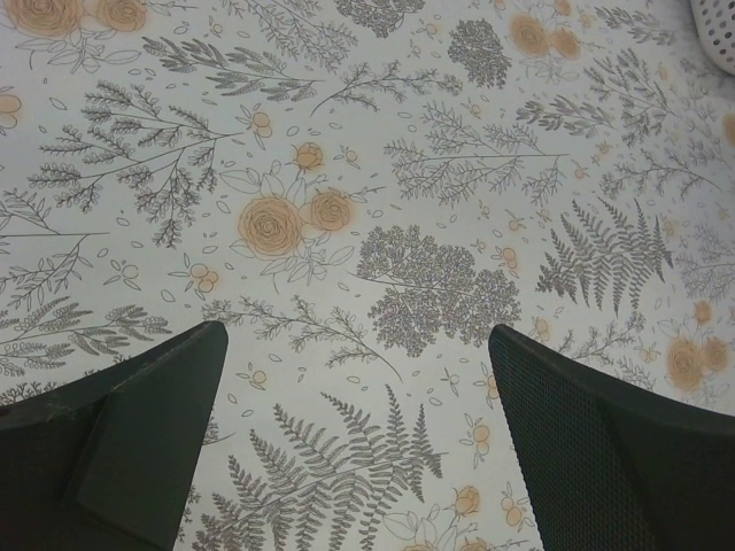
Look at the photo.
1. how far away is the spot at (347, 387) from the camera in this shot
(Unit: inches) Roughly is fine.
11 in
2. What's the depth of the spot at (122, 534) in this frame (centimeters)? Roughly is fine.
9 cm
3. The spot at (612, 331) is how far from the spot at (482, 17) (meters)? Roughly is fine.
0.28 m
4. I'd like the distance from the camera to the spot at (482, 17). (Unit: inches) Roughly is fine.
15 in
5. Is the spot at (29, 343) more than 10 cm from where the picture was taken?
yep
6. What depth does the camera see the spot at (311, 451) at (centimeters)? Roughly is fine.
27 cm
